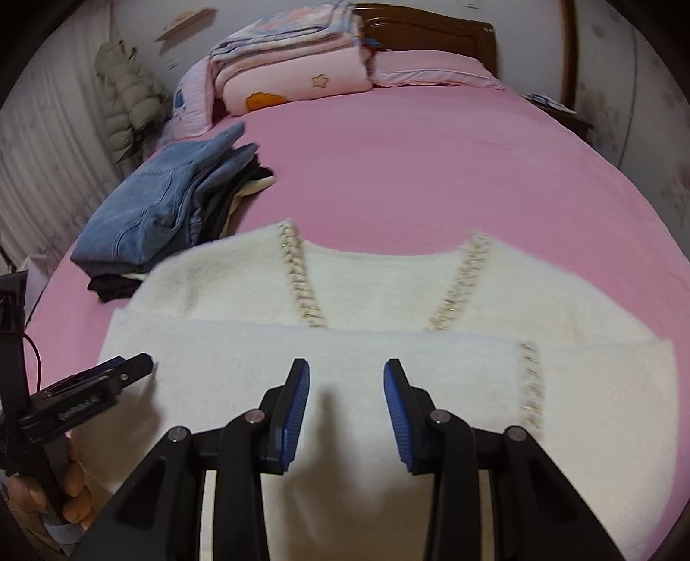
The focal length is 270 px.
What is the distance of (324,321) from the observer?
0.676ft

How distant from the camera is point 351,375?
0.17 meters

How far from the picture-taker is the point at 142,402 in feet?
0.55

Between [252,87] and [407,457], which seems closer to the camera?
[407,457]

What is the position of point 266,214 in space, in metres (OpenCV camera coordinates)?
(-0.104, -0.109, 0.324)

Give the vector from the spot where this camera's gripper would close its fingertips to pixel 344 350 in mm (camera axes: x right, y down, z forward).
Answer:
(-3, 0, 53)

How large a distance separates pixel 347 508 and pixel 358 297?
155 millimetres

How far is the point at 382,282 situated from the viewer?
0.22m

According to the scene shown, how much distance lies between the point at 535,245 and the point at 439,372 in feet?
0.62

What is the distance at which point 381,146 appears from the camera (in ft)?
1.37

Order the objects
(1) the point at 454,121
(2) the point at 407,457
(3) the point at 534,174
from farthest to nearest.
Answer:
(1) the point at 454,121
(3) the point at 534,174
(2) the point at 407,457

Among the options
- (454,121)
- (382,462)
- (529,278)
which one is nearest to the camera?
(382,462)

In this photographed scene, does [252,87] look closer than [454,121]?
No

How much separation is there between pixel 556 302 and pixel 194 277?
1.102 ft

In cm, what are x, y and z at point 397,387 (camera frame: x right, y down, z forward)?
(2.0, 3.5, 9.7)

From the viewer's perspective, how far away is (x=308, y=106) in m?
0.74

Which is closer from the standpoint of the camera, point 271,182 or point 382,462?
point 382,462

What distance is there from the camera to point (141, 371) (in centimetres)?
16.4

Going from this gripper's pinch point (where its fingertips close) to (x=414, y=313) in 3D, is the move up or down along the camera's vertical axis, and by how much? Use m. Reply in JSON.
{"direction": "up", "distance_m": 0.024}

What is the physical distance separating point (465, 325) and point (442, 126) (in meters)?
0.51

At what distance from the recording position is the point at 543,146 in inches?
15.41

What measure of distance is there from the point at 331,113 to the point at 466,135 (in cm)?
41.2

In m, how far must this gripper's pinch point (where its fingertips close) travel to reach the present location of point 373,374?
0.04

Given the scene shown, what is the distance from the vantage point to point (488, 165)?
34.0 cm

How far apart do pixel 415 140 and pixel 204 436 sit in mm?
521

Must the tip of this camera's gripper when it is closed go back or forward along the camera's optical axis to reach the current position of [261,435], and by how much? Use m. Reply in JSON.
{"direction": "back", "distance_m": 0.056}

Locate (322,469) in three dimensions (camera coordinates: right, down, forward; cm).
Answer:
(-1.4, 10.1, 13.2)
